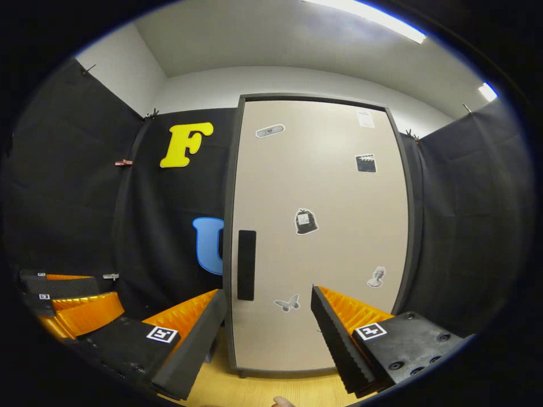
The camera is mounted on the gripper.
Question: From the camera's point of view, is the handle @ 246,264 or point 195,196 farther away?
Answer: Point 195,196.

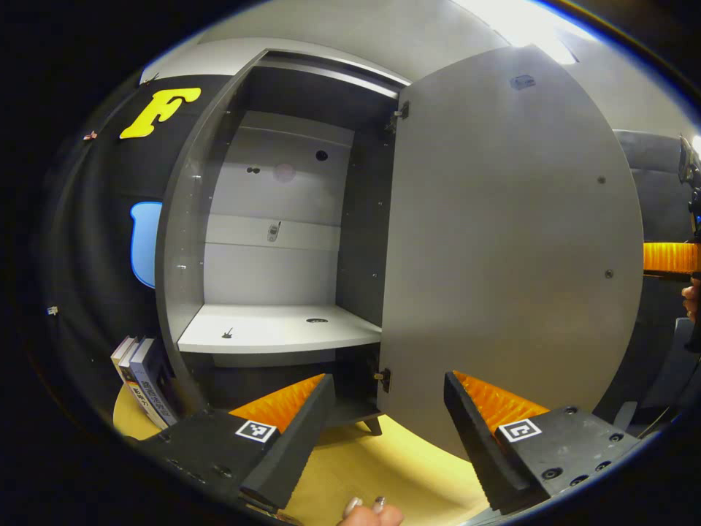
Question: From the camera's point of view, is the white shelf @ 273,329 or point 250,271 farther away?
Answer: Point 250,271.

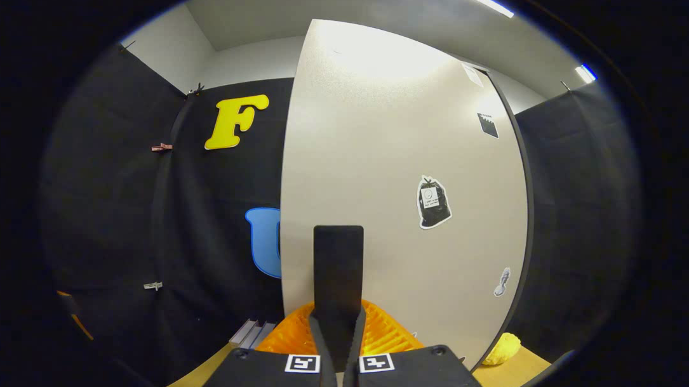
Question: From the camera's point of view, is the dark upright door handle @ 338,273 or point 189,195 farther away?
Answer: Point 189,195.

